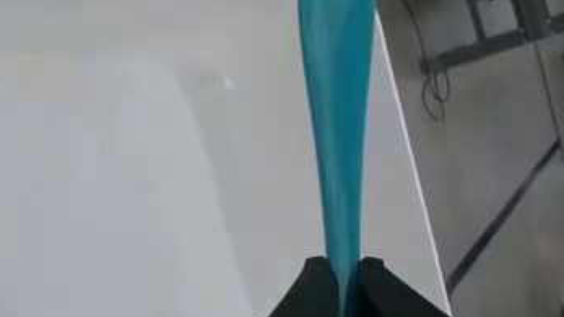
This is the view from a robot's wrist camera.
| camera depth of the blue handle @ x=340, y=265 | 10 cm |
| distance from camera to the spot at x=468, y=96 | 281 cm |
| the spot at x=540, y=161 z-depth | 364 cm |
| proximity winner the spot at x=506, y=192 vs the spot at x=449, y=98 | the spot at x=449, y=98 |
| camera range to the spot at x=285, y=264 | 18 cm |
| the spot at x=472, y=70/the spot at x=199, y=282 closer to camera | the spot at x=199, y=282 |
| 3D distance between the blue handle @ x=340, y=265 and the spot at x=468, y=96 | 290 cm |
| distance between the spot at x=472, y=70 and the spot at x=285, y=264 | 298 cm |
